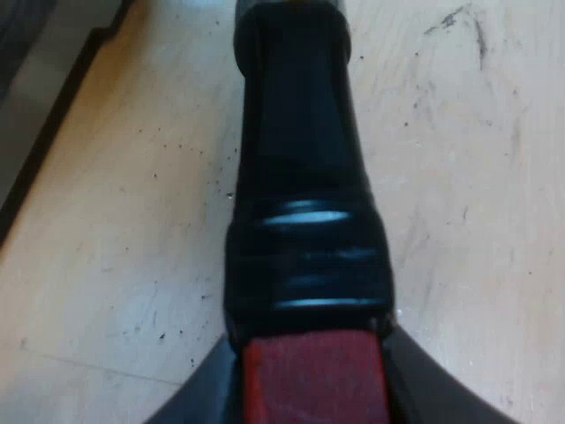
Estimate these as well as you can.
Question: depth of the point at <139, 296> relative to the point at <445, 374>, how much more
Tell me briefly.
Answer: By about 16.7 centimetres.

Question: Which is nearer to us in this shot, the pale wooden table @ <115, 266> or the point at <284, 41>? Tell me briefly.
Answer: The point at <284, 41> is in front.

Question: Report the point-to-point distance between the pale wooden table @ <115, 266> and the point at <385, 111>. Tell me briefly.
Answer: Estimated: 16.1 centimetres.

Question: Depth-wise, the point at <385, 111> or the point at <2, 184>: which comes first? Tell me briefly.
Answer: The point at <2, 184>.

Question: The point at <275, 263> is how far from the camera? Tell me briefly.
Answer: 8.5 centimetres or so.

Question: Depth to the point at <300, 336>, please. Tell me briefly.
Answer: 8.2 centimetres from the camera.

